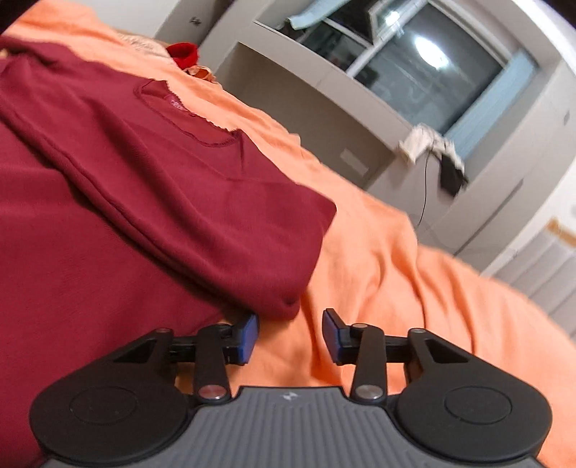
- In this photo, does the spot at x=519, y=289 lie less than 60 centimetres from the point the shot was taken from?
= No.
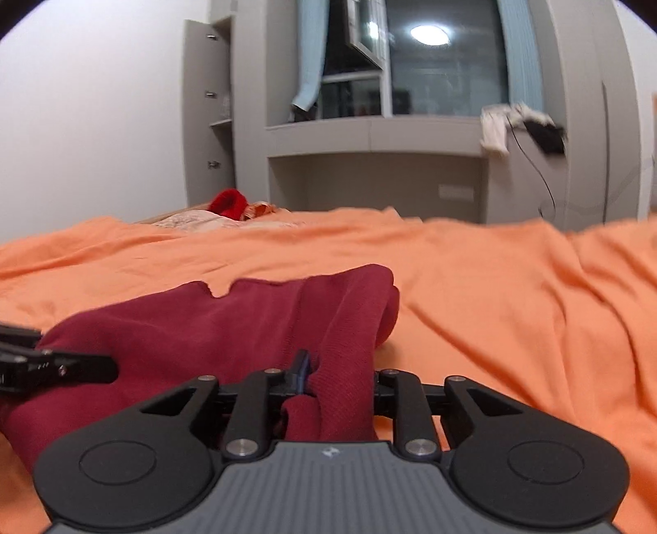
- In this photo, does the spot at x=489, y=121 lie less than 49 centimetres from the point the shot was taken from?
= No.
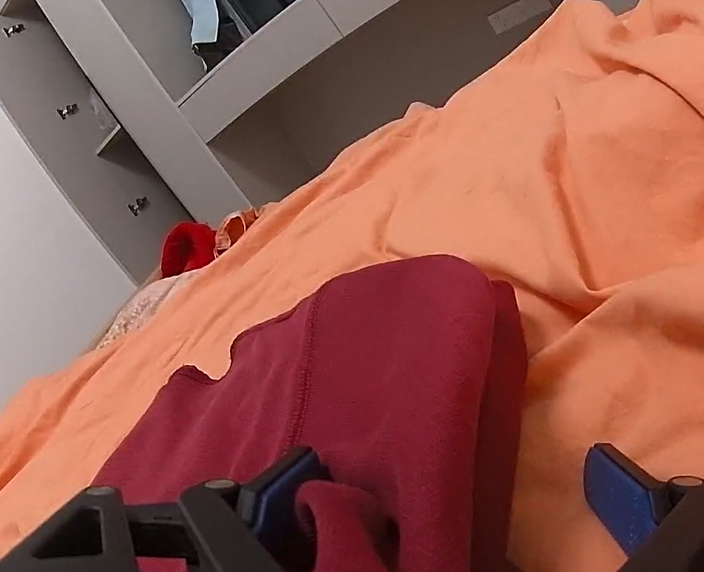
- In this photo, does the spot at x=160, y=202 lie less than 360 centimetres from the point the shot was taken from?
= Yes.
